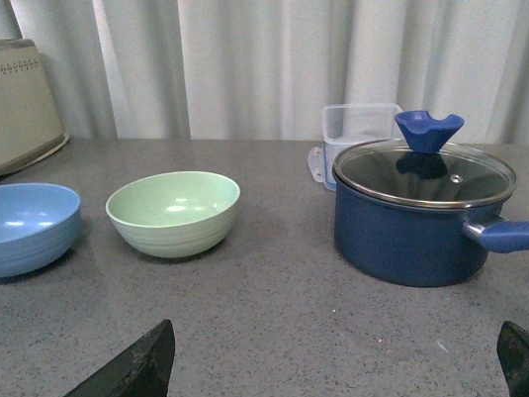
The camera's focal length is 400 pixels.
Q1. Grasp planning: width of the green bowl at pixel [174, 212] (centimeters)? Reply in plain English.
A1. Edge to edge, the green bowl at pixel [174, 212] spans 11.5 centimeters.

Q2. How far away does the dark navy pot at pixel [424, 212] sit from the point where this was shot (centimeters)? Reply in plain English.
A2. Measured from the camera, the dark navy pot at pixel [424, 212] is 31.6 centimeters away.

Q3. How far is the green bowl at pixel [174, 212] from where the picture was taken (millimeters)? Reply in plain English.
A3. The camera is separated from the green bowl at pixel [174, 212] by 467 millimeters.

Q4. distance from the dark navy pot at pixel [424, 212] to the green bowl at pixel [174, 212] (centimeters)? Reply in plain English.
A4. From the dark navy pot at pixel [424, 212] to the green bowl at pixel [174, 212] it is 29.0 centimeters.

